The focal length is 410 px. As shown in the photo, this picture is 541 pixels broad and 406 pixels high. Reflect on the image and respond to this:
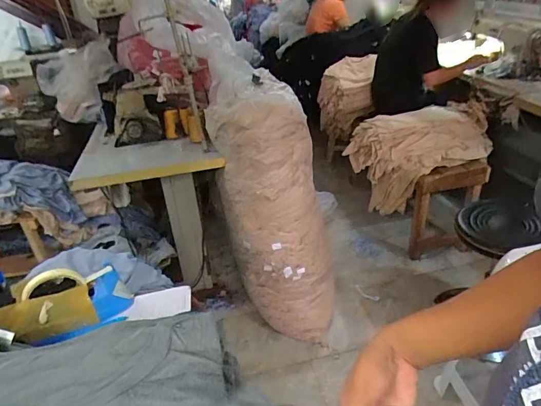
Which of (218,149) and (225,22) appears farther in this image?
(225,22)

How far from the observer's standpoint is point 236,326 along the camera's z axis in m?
1.733

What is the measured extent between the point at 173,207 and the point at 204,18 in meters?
0.937

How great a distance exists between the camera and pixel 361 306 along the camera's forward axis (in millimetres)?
1819

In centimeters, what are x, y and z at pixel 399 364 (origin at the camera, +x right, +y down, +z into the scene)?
(12.9, 16.1, 40.8)

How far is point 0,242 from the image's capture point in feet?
7.904

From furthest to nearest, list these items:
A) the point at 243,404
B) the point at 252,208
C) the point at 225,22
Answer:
the point at 225,22, the point at 252,208, the point at 243,404

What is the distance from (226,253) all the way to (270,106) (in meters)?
0.960

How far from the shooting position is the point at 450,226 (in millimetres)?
2191

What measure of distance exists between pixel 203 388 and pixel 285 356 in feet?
4.137

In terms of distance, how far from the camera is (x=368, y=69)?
85.65 inches

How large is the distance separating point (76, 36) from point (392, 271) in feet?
6.856

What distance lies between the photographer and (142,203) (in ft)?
6.798

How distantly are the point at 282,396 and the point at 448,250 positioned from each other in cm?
106.1

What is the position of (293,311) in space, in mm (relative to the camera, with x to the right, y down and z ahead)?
(94, 437, 1637)

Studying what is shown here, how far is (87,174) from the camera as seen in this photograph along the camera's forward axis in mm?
1465

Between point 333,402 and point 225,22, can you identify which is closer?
point 333,402

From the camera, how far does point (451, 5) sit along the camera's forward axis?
7.003 feet

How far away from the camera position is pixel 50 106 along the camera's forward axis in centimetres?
202.5

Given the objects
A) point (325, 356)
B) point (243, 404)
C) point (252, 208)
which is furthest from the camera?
point (325, 356)

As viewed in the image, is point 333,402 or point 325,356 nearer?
point 333,402

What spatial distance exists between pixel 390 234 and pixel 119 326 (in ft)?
5.973

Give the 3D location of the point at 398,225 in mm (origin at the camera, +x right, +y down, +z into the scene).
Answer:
(672, 118, 2145)
